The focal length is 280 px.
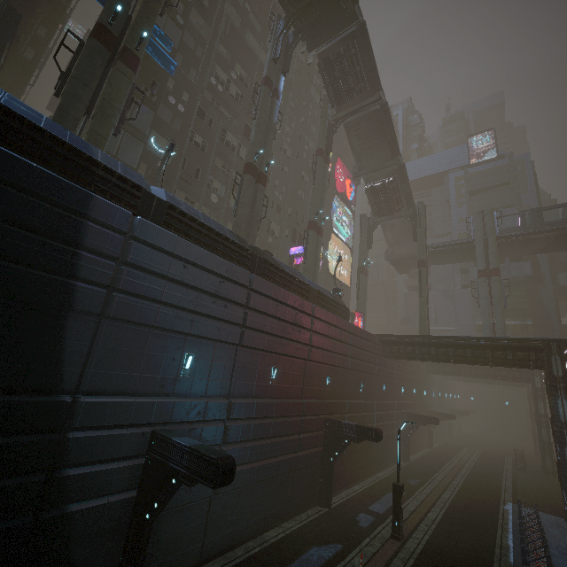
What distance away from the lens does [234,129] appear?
30328mm

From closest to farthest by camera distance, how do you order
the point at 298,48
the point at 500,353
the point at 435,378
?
the point at 500,353
the point at 298,48
the point at 435,378

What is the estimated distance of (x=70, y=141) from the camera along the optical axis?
9.11 metres

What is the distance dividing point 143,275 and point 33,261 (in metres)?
2.97

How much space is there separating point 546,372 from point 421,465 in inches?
606

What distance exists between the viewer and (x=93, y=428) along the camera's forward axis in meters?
8.51

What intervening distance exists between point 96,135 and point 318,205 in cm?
2051

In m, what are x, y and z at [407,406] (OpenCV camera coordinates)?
(14.62, 14.51, 33.53)

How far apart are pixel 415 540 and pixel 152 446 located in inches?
576

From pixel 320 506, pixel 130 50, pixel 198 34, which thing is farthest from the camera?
pixel 198 34

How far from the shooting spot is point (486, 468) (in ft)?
106

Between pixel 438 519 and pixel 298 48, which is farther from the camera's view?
pixel 298 48

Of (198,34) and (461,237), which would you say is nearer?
(198,34)

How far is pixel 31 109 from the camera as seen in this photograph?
28.5 feet

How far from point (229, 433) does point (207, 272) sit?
7.07 meters

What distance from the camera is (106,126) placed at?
13.5 meters

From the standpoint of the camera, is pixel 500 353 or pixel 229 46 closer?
pixel 500 353

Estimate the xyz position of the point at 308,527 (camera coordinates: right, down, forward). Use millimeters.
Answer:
(1298, 12544, 14570)

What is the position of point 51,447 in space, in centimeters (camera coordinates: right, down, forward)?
(-616, 437, 754)

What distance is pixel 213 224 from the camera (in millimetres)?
13609

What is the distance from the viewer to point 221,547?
1174cm

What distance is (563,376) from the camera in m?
20.2

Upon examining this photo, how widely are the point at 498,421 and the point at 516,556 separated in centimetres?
6533
